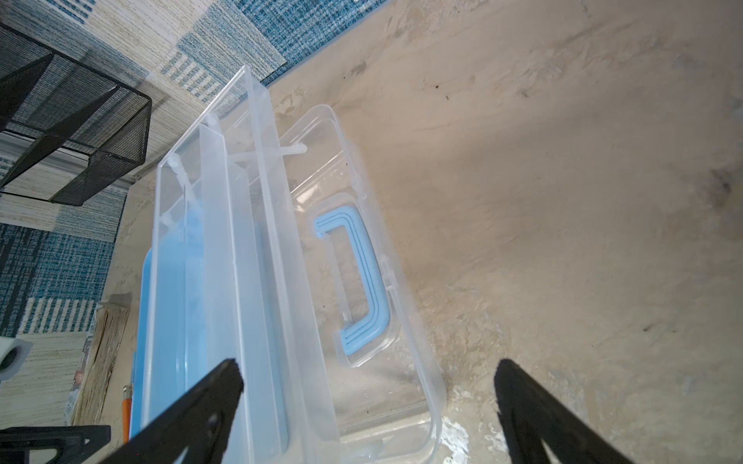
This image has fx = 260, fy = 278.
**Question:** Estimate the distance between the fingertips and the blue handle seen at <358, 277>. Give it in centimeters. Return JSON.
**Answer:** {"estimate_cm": 15.6}

